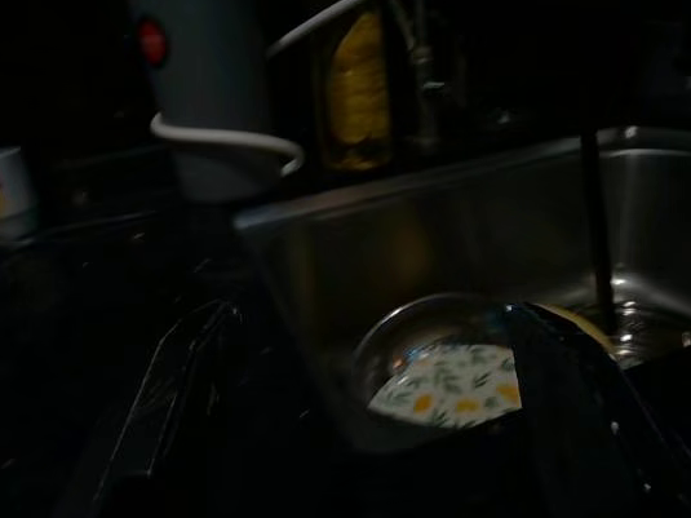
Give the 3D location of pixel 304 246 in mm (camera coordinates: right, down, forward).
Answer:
(-43, -14, 550)

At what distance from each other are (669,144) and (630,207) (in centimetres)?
8.4

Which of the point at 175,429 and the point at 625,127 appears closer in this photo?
the point at 175,429

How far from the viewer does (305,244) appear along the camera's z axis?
0.55 metres

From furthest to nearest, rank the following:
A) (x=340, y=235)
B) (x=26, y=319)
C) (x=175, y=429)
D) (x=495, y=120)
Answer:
(x=495, y=120), (x=340, y=235), (x=26, y=319), (x=175, y=429)

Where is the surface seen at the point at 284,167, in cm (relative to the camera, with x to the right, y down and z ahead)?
(-6.4, -9.7, 55.6)

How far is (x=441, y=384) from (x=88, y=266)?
1.008ft

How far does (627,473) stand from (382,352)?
0.45 m

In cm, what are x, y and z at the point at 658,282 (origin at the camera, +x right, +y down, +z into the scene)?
(38.2, 2.9, 64.7)

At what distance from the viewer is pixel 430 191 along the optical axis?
1.963 feet

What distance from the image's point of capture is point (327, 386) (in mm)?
246

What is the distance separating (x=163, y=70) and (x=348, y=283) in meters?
0.28

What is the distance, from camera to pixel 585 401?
0.08m

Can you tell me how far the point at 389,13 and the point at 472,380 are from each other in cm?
41.7

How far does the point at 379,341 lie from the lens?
1.711ft

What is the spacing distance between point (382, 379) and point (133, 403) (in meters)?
0.42

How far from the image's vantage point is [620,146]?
0.65m

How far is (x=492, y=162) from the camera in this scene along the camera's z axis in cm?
63.0

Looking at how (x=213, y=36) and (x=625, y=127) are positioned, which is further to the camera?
(x=625, y=127)

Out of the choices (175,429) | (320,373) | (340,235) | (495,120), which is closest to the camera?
(175,429)

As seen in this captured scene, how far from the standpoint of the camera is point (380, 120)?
1.959 ft

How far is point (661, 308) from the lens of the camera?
625mm
